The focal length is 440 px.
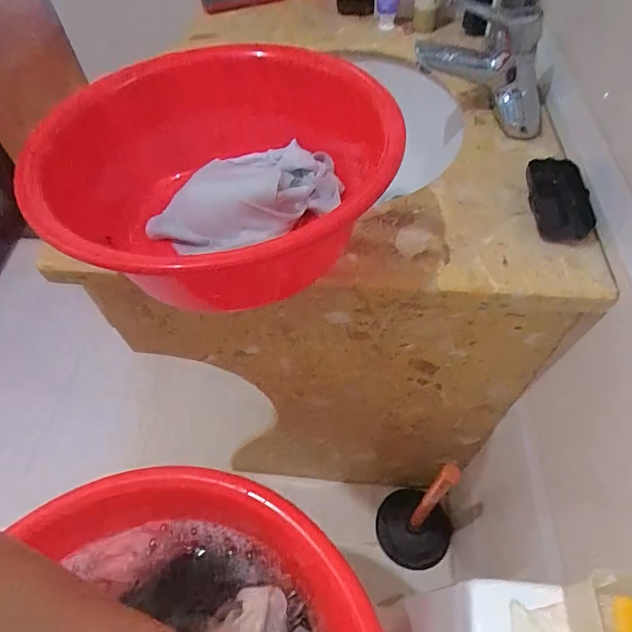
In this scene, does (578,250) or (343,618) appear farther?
(343,618)

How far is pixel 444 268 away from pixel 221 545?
1.440 feet

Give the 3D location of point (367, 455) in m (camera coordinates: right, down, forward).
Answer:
(0.107, 0.287, 0.916)

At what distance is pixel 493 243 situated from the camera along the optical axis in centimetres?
45.2

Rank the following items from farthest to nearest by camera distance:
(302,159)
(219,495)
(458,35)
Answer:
(458,35), (219,495), (302,159)

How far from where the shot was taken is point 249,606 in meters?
0.518

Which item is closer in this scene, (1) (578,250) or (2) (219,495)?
(1) (578,250)

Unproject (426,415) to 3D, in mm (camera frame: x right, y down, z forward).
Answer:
(179, 161, 721)

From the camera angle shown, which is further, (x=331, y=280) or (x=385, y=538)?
(x=385, y=538)

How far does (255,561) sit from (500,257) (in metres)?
0.458

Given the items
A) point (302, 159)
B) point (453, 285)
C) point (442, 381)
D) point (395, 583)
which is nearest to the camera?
point (453, 285)

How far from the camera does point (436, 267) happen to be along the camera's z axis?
42.9cm

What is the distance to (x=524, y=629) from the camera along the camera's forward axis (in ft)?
1.061

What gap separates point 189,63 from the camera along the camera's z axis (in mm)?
483

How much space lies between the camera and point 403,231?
465 millimetres

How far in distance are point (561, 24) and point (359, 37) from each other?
37.0cm

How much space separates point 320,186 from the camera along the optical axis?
0.471 m

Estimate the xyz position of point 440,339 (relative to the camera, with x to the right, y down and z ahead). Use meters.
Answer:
(0.151, 0.028, 0.537)

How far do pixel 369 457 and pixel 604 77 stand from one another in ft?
2.453

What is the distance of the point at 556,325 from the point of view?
0.489m

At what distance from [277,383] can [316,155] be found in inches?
13.69

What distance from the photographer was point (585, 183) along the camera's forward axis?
0.467m

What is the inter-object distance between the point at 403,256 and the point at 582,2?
468 millimetres
